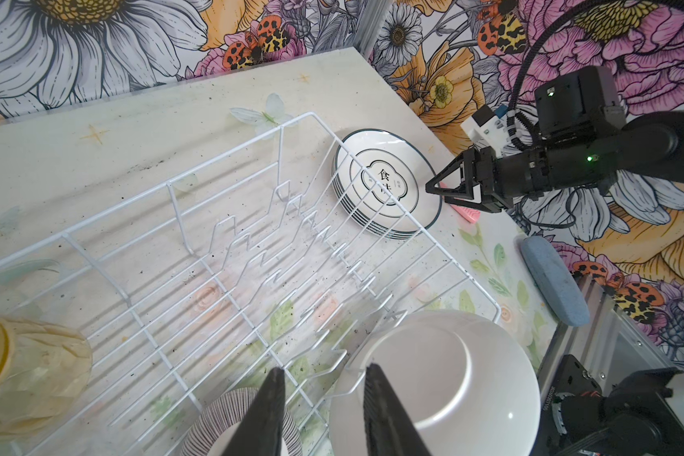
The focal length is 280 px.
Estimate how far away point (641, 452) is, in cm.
30.3
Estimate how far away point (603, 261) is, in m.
0.556
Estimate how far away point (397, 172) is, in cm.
50.0
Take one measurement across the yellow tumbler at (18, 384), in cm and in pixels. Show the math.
Real size ≈ 8.8 cm
Edges: (18, 319), (18, 437)
Size in pixels = 437 - 319 = 118 px
